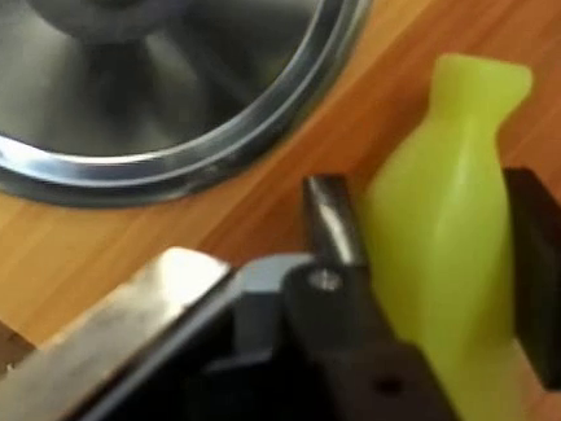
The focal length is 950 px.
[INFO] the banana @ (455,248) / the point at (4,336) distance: 18 cm.
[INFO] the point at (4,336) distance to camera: 29 cm.
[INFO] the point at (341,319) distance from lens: 12 cm.
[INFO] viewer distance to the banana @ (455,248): 16 cm.
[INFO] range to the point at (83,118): 17 cm.
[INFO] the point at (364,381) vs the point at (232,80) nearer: The point at (364,381).
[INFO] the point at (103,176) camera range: 18 cm.
